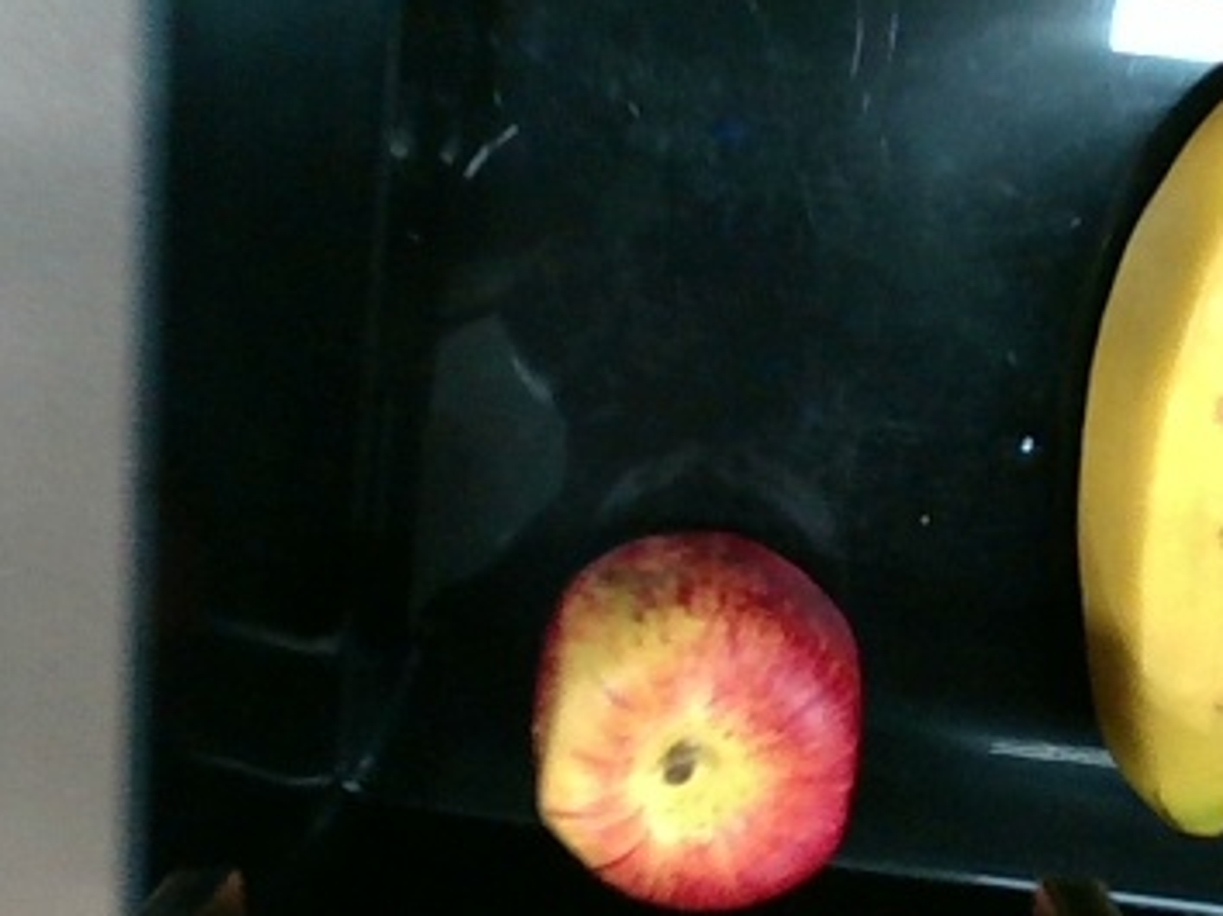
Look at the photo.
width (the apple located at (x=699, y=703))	6.1 cm
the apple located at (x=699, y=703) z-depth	25.0 cm
